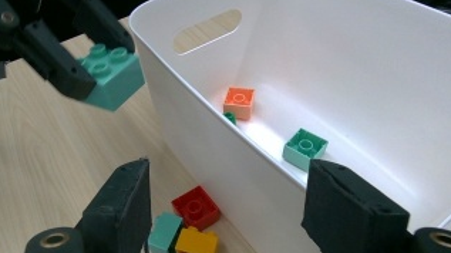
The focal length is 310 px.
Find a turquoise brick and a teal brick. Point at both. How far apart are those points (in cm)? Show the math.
Turquoise brick: at (113, 66), depth ≈ 17.0 cm
Teal brick: at (170, 222), depth ≈ 26.1 cm
Difference across the image ≈ 10.7 cm
Depth difference = 26.1 − 17.0 = 9.1 cm
Total distance = √(difference across the image² + depth difference²) = √(10.7² + 9.1²) = 14.0 cm
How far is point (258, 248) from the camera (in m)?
0.249
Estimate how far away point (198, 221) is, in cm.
27.1
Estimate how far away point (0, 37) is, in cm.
14.8
